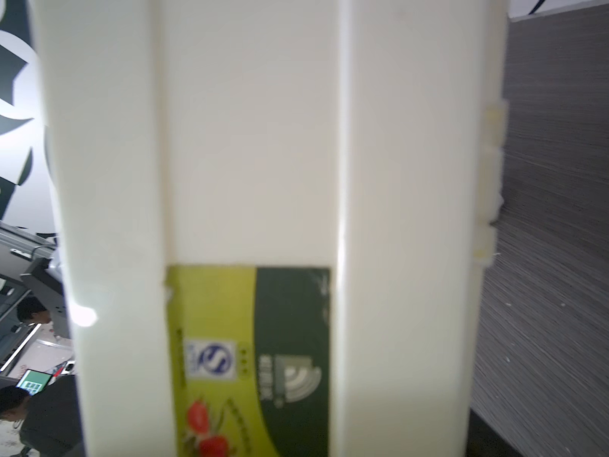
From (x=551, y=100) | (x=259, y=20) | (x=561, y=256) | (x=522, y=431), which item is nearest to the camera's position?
(x=259, y=20)

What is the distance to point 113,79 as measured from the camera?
0.167 ft

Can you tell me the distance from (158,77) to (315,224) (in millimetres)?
41

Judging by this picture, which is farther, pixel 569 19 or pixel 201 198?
pixel 569 19

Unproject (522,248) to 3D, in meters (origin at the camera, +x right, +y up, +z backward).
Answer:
(0.254, -0.022, -0.295)

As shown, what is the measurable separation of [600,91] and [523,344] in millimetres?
298

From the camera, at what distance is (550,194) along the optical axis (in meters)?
0.30

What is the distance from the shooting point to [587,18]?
0.36m

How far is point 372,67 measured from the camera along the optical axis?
0.163ft

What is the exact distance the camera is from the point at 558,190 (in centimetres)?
29.3

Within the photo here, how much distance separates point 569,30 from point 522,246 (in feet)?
1.08

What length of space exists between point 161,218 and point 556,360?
1.113 feet

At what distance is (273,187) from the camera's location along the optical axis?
5.2cm

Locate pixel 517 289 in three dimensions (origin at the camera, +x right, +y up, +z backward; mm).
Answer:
(237, -63, -282)

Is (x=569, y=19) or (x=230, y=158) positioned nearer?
(x=230, y=158)

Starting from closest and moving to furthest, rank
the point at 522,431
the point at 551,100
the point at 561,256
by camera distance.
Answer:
the point at 522,431 → the point at 561,256 → the point at 551,100

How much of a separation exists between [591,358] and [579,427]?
53 millimetres

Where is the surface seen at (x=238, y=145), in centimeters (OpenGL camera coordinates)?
(-1.3, 1.5, -5.2)

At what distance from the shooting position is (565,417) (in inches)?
8.46

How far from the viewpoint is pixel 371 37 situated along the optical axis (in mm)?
49

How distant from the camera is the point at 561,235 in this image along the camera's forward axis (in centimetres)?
27.3

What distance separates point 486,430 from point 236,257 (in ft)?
0.26
